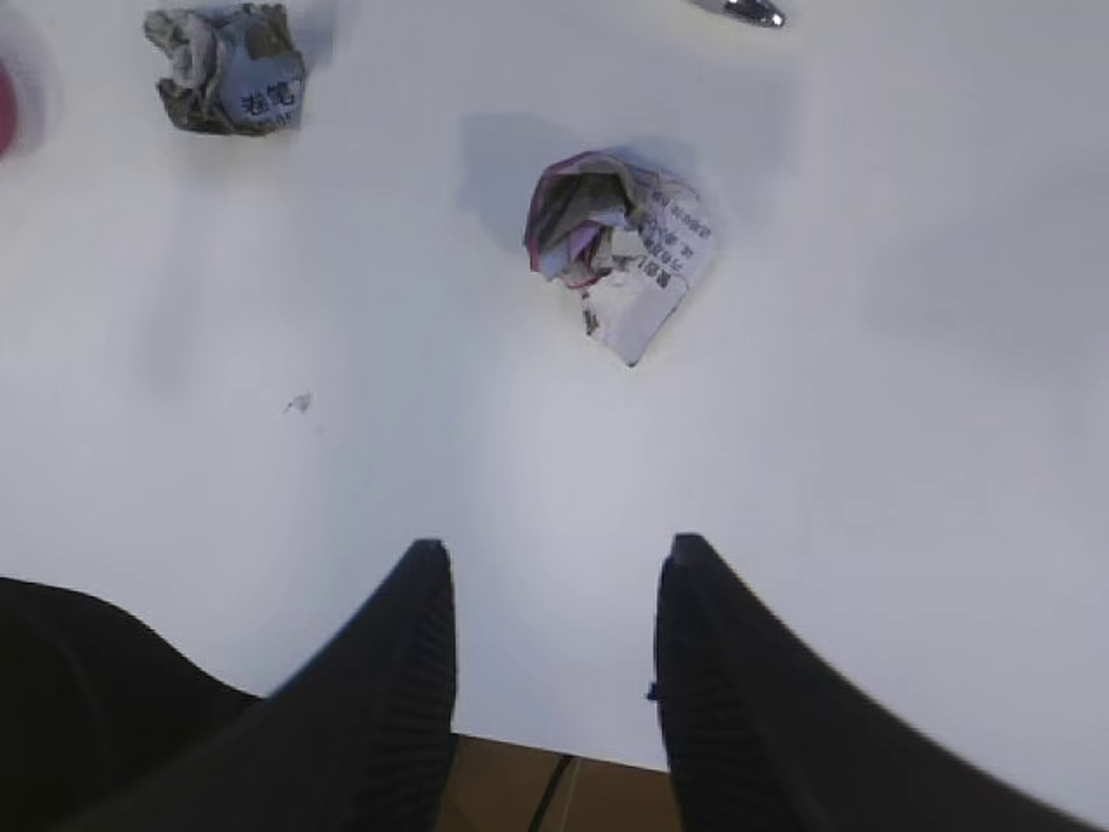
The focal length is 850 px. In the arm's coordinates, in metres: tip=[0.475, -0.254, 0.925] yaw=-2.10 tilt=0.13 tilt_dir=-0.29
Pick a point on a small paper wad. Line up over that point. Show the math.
Small paper wad: pixel (617, 229)
Where the gripper would land: (555, 339)
Error right in the picture ≈ 0.015 m
Error up in the picture ≈ 0.034 m
Picture right, in the arm's axes = (cos(yaw), sin(yaw)) = (cos(-2.10), sin(-2.10)) = (-0.505, -0.863)
Picture up, in the arm's axes = (-sin(yaw), cos(yaw)) = (0.863, -0.505)
Move = error right × picture right + error up × picture up = 0.015 × (-0.505, -0.863) + 0.034 × (0.863, -0.505) = (0.022, -0.030) m
Target = tip + move = (0.475, -0.254) + (0.022, -0.030) = (0.497, -0.284) m
Length of the move = √(0.022² + (-0.030)²) = 0.037 m
Lined up to begin with (within 0.02 m)? 0.037 ≥ 0.02, so no
